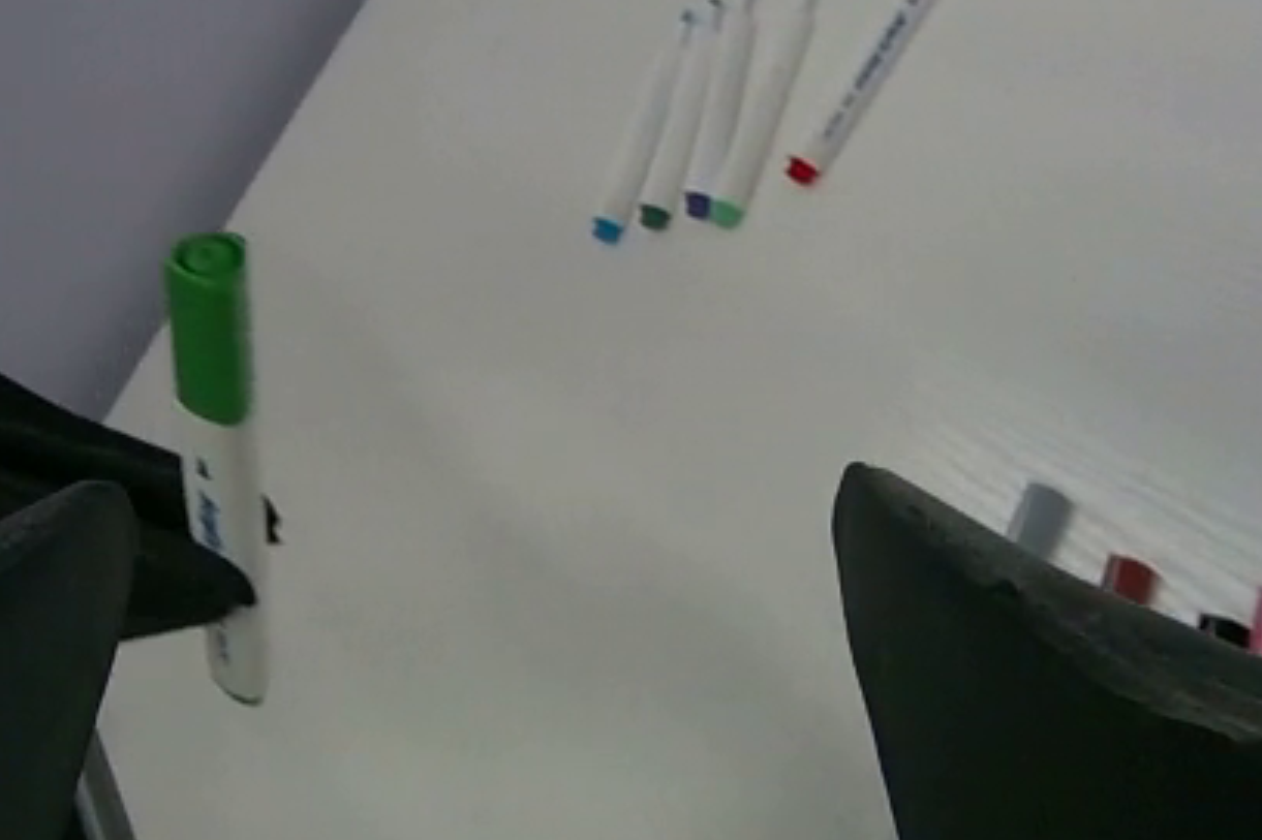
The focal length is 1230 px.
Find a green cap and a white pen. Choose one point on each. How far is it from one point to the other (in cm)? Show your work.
Green cap: pixel (212, 261), depth ≈ 17.3 cm
White pen: pixel (900, 29), depth ≈ 45.8 cm
Offset in the image plane ≈ 21.3 cm
Depth offset = 45.8 - 17.3 = 28.5 cm
Total distance = sqrt(offset in the image plane^2 + depth offset^2) = sqrt(21.3^2 + 28.5^2) = 35.6 cm
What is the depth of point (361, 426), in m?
0.600
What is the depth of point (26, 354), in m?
0.809
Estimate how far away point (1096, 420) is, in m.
0.350
